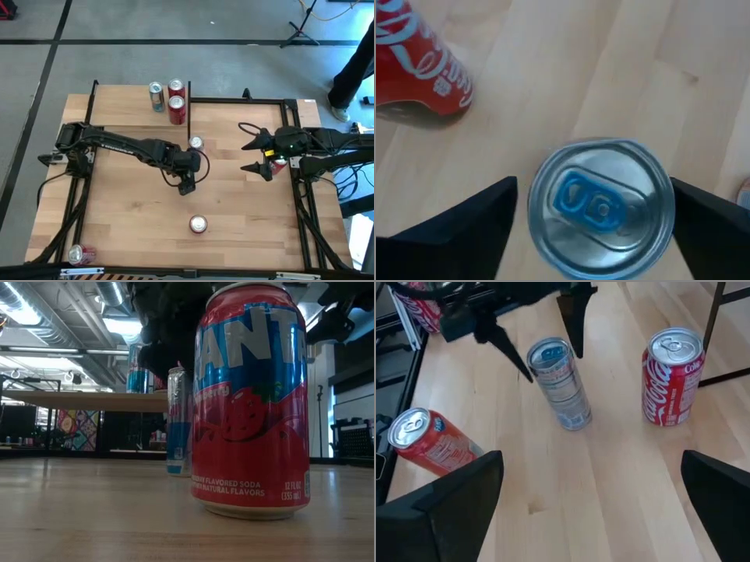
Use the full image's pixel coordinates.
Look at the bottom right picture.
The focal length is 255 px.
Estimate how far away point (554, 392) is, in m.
0.309
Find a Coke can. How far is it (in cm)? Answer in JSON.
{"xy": [674, 378], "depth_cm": 26.1}
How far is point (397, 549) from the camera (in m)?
0.048
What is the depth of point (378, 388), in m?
1.953
